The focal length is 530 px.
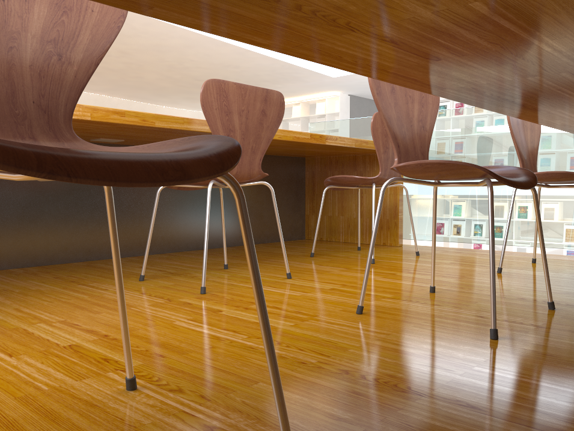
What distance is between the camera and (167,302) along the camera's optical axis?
1.57m

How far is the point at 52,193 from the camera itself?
236 cm

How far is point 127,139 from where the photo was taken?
2.33 meters

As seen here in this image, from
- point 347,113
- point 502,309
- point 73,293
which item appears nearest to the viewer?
point 502,309

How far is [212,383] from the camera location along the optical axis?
91 cm

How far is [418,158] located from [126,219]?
1.61 metres

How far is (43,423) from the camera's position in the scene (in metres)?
0.75

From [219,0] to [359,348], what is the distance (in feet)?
2.48

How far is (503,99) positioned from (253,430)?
1023 mm

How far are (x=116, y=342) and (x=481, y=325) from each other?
0.86 meters

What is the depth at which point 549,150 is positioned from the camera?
2.75 meters

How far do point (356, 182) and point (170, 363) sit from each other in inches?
65.8

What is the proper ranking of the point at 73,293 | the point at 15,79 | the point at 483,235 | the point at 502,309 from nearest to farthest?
1. the point at 15,79
2. the point at 502,309
3. the point at 73,293
4. the point at 483,235

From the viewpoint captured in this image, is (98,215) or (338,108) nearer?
(98,215)

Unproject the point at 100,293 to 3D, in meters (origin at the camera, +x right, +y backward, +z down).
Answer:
(-0.60, -1.72, 0.25)

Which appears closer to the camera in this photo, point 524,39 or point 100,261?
point 524,39

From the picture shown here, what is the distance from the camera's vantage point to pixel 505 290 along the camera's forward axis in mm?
1778

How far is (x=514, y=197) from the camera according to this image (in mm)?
2141

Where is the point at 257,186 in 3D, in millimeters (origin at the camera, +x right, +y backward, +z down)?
(-182, -3295, -182)

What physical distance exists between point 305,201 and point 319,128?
50 cm

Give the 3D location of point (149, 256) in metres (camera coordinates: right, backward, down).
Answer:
(-0.69, -2.69, 0.21)

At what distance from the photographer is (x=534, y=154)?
2303mm

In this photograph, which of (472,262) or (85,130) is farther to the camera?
(472,262)
